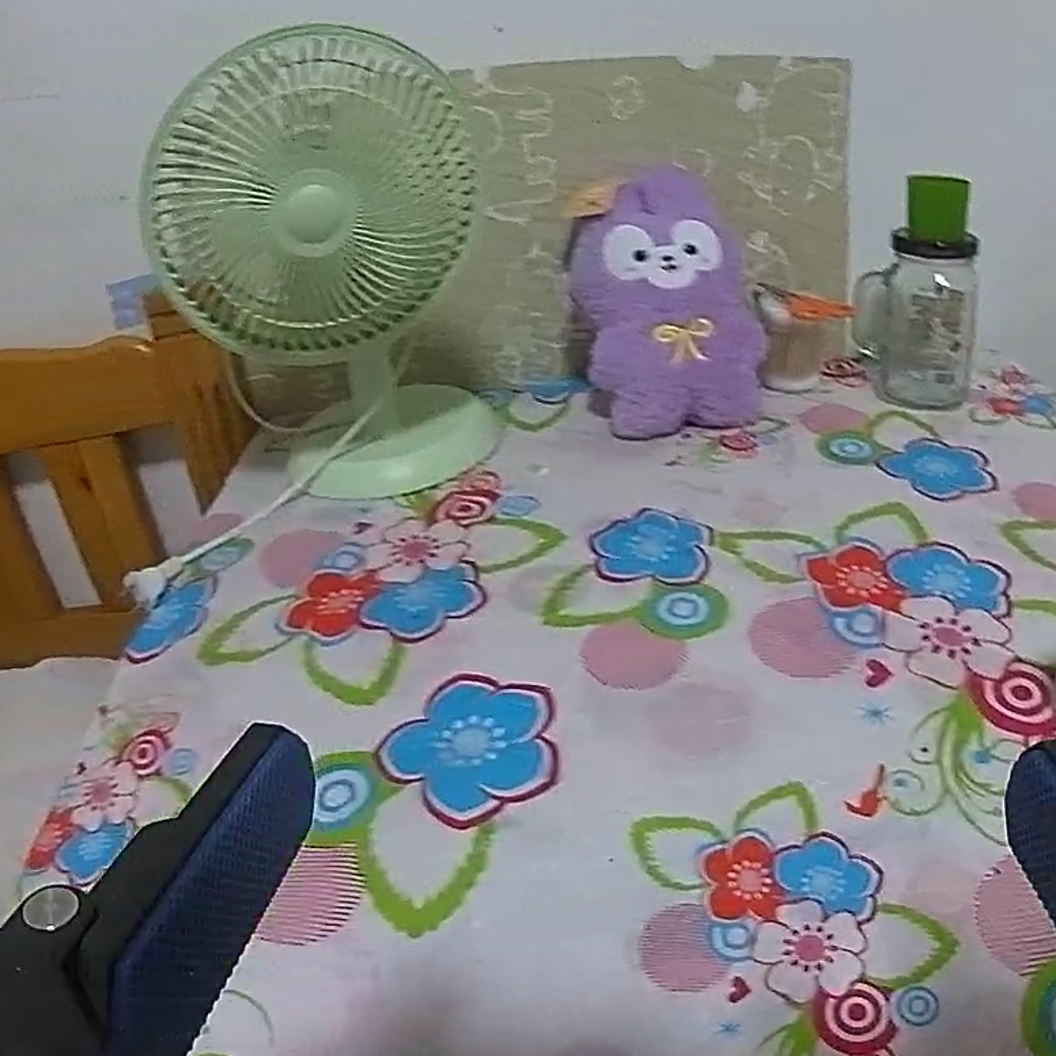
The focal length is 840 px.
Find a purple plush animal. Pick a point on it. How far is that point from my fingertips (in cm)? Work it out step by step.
Where the fingertips would meet: pixel (653, 712), depth ≈ 13.1 cm
Purple plush animal: pixel (674, 306), depth ≈ 61.8 cm
Ahead = object depth - fingertip depth = 61.8 - 13.1 = 48.7 cm
Right of the fingertips ≈ 1.5 cm
Down from the fingertips ≈ -17.5 cm
Straight-line distance = √(ahead² + right² + down²) = √(48.7² + 1.5² + (-17.5)²) = 51.8 cm
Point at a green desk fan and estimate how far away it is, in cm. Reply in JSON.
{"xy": [321, 265], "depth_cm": 45.5}
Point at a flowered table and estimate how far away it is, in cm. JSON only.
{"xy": [593, 632], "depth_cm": 43.3}
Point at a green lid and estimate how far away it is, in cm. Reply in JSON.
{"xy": [938, 209], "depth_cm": 59.9}
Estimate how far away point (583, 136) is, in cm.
66.1
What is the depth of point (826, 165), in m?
0.705
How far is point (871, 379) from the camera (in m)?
0.722
